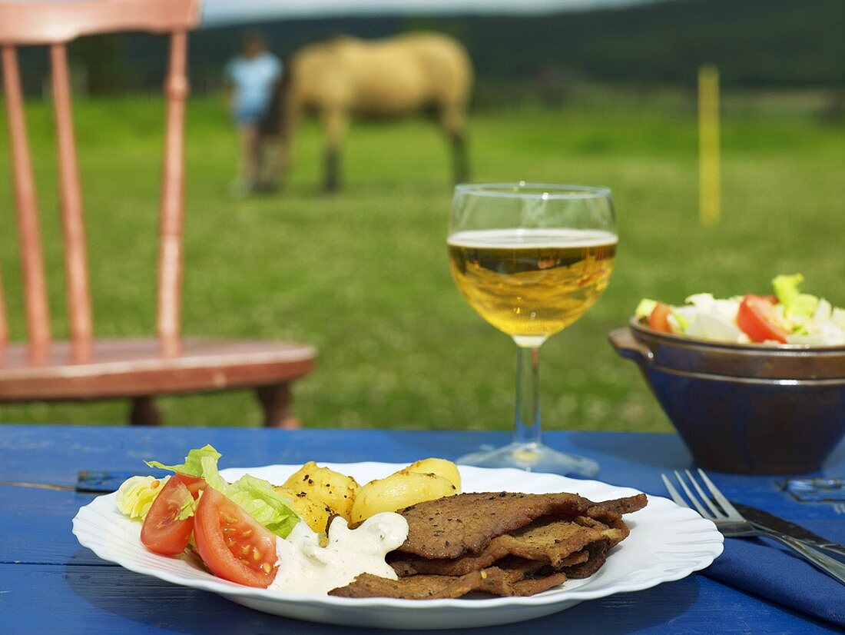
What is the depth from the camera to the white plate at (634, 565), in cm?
72.2
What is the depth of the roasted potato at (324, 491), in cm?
80.2
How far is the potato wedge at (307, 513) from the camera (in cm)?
77.9
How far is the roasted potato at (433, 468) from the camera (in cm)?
82.0
